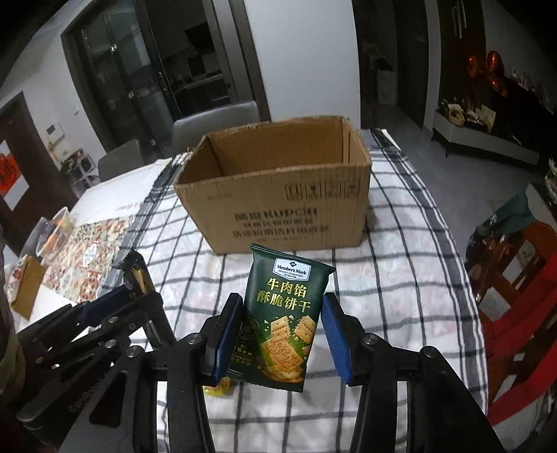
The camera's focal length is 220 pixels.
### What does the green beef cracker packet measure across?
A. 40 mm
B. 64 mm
A. 40 mm

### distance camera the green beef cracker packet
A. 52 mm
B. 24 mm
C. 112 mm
C. 112 mm

